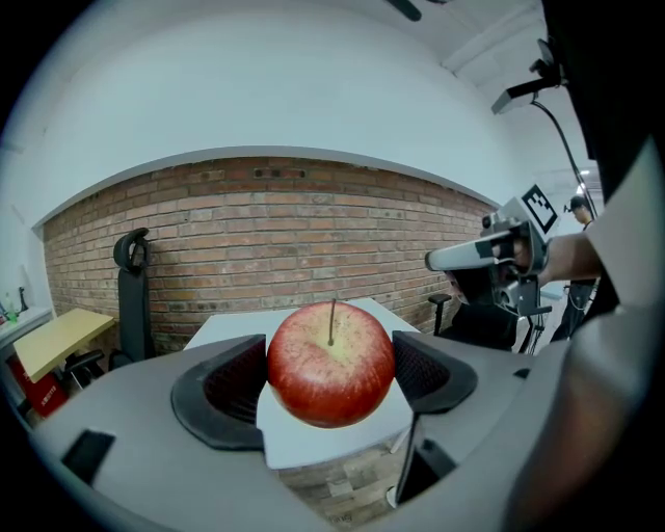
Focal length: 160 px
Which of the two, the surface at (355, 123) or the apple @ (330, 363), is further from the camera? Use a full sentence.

Of the surface at (355, 123) and the apple @ (330, 363), the more remote from the camera is the surface at (355, 123).

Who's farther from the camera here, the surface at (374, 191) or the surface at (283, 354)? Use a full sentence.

Comparing the surface at (283, 354) and the surface at (374, 191), the more distant object is the surface at (374, 191).

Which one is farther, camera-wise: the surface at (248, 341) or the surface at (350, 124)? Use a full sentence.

In terms of distance to the camera, between the surface at (248, 341) and the surface at (350, 124) the larger belongs to the surface at (350, 124).

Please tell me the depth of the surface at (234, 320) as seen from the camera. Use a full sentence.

In camera coordinates, the surface at (234, 320) has a depth of 22.6 inches.

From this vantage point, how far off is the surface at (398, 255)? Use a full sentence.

The estimated depth of the surface at (398, 255) from the camera is 33.5 inches.

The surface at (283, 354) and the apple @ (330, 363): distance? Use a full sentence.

A string stretched from the surface at (283, 354) to the apple @ (330, 363) would measure 0.9 inches.

